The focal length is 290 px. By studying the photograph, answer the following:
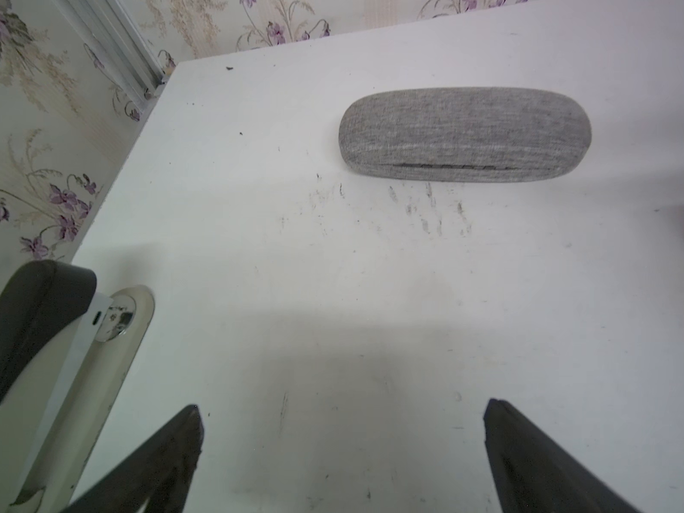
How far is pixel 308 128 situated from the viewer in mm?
262

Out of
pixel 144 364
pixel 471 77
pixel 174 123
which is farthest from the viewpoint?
pixel 174 123

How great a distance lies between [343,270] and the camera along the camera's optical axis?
0.609 feet

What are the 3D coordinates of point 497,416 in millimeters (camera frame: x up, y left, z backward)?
(-47, -49, -90)

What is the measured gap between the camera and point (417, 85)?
26.7 cm

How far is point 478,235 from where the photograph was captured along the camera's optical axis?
0.592 feet

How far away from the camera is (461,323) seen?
0.157m

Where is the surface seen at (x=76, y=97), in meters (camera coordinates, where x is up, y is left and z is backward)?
(0.169, 0.299, -0.329)

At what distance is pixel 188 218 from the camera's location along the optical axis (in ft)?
0.765

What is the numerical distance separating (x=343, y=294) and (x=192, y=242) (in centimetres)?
12.4

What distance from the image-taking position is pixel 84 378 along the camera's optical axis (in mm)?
166

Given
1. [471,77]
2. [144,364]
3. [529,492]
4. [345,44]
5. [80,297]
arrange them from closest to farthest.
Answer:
[529,492] < [80,297] < [144,364] < [471,77] < [345,44]

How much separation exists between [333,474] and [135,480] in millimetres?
93

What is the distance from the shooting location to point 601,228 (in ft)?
0.553

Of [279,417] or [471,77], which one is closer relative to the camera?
[279,417]

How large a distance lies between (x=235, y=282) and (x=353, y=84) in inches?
8.38

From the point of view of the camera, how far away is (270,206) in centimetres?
22.3

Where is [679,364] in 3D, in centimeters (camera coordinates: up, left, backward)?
(-4.7, -15.6, -13.1)

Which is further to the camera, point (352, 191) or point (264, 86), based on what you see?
point (264, 86)

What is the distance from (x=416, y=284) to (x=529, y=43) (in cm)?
26.3

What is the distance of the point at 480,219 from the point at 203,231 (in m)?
0.200

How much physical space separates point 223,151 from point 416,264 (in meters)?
0.202
